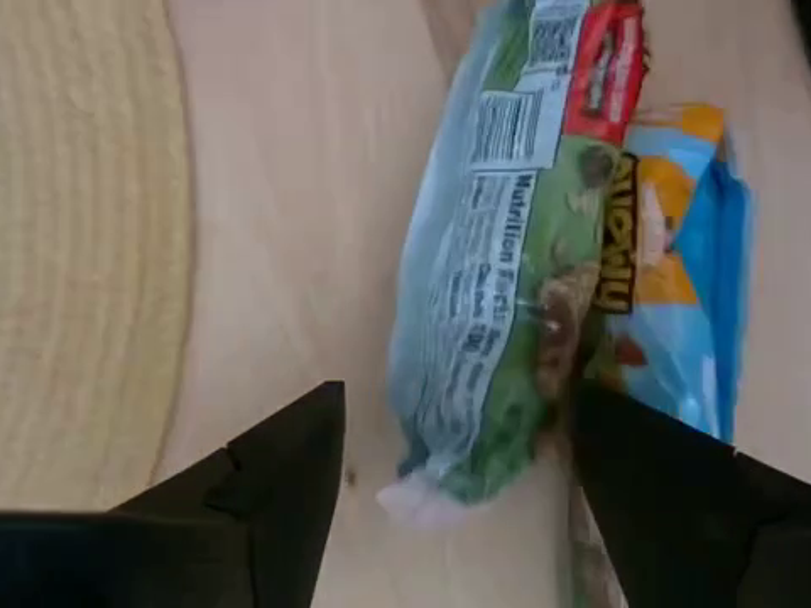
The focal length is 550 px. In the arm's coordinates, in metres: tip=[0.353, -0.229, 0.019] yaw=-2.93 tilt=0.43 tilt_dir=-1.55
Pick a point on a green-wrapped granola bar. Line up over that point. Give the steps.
Green-wrapped granola bar: at (495, 289)
Where the gripper would land: (438, 403)
Gap right in the picture ≈ 0.011 m
Gap up in the picture ≈ 0.022 m
Picture right, in the arm's axes = (cos(yaw), sin(yaw)) = (cos(-2.93), sin(-2.93)) = (-0.978, -0.210)
Picture up, in the arm's axes = (-sin(yaw), cos(yaw)) = (0.210, -0.978)
Move = gap right × picture right + gap up × picture up = 0.011 × (-0.978, -0.210) + 0.022 × (0.210, -0.978) = (-0.006, -0.024) m
Goal = tip + move = (0.353, -0.229) + (-0.006, -0.024) = (0.347, -0.253) m
Distance to move = √((-0.006)² + (-0.024)²) = 0.025 m
Lined up before the move (within 0.02 m)? 0.025 ≥ 0.02, so no
